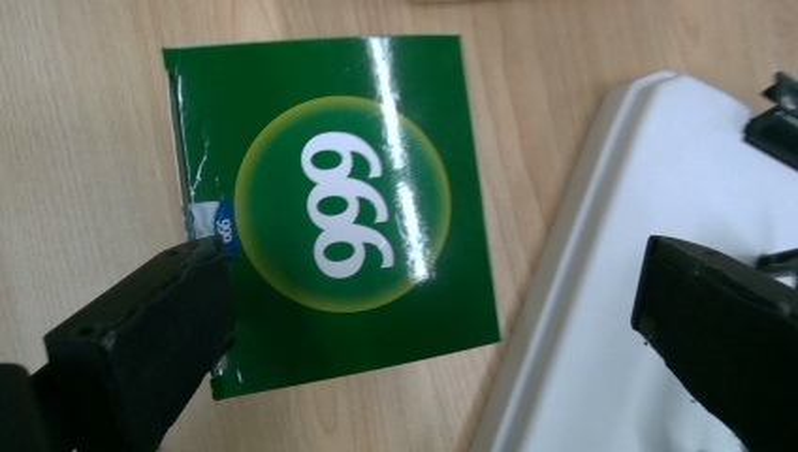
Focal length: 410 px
Prompt: More than 9 centimeters wide: is that true of the green box?
Response: No.

